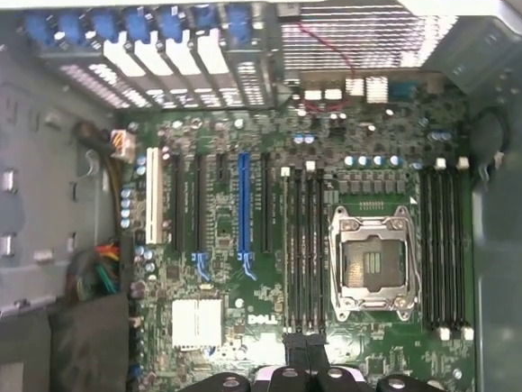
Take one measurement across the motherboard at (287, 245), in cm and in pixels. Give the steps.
Physical size ≈ 30.3 cm
Edge pixels: (135, 251), (470, 240)
Apparent size = √((470 − 135)² + (251 − 240)²) = 335 px
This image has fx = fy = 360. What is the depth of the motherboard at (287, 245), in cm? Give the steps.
Depth = focal length × physical size / apparent size = 360 × 30.3 / 335 = 32.6 cm
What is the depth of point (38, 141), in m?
0.235
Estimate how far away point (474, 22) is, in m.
0.212
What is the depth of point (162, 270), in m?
0.326
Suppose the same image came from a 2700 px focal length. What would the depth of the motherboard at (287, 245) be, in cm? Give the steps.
Depth = focal length × physical size / apparent size = 2700 × 30.3 / 335 = 244.2 cm
